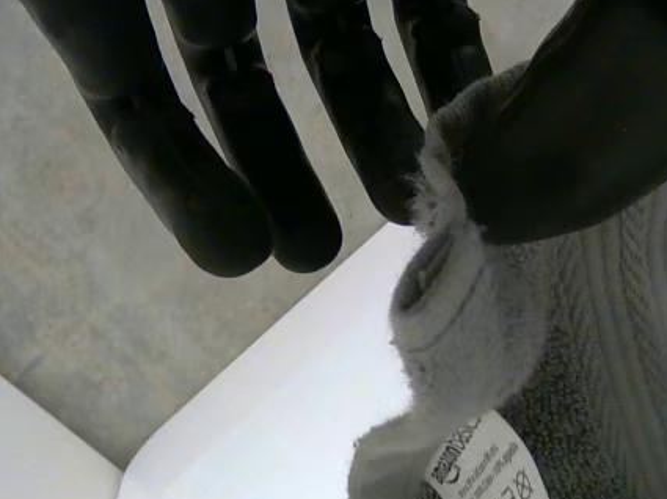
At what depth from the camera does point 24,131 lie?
2.008 feet

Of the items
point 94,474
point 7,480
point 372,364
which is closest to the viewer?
point 372,364

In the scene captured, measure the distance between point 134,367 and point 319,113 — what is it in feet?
1.084

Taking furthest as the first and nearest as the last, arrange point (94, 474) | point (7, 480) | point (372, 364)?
point (94, 474), point (7, 480), point (372, 364)

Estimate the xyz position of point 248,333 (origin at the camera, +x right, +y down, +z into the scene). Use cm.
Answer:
(-9.1, 9.2, 68.3)

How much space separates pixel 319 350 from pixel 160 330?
21.8cm

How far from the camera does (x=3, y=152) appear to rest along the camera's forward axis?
2.007 ft

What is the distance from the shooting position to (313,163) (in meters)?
0.668

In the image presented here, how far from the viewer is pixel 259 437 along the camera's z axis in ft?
1.559

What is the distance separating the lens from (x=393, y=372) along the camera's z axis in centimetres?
40.3

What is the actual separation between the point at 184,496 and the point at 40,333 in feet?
0.850

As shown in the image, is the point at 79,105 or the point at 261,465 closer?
the point at 261,465

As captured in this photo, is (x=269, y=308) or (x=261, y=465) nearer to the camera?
(x=261, y=465)

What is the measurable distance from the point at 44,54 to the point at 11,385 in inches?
12.52

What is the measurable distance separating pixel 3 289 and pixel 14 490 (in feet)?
0.680

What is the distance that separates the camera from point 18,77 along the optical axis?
23.76 inches

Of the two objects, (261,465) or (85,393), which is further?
(85,393)

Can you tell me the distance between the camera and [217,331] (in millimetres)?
678

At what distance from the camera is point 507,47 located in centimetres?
68.6

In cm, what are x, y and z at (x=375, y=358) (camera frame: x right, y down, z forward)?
(3.1, 7.8, 43.6)

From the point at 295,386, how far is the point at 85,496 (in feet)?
0.779

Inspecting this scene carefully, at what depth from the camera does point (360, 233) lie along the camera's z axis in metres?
0.688

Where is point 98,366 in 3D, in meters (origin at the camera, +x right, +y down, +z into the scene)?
(-0.242, 0.122, 0.660)
